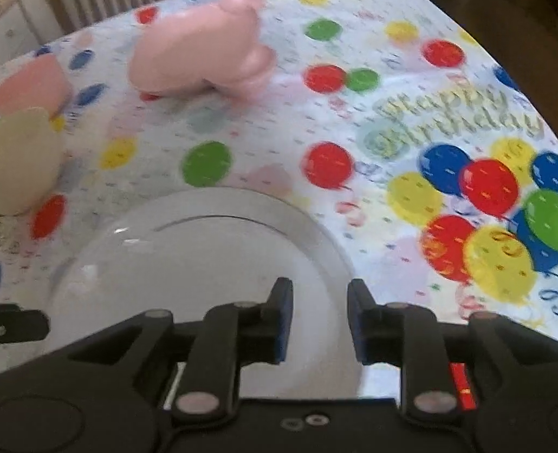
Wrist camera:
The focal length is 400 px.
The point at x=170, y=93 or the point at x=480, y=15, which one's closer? the point at x=170, y=93
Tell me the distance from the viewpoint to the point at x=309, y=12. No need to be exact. about 46 centimetres
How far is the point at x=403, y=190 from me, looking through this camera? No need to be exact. about 28 centimetres
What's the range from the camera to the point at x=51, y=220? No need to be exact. about 34 centimetres
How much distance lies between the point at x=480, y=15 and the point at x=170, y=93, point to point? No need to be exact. about 204 centimetres
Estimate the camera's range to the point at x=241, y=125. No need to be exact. about 35 centimetres
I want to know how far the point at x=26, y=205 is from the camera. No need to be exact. about 34 centimetres
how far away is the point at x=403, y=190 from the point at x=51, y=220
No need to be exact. about 31 centimetres
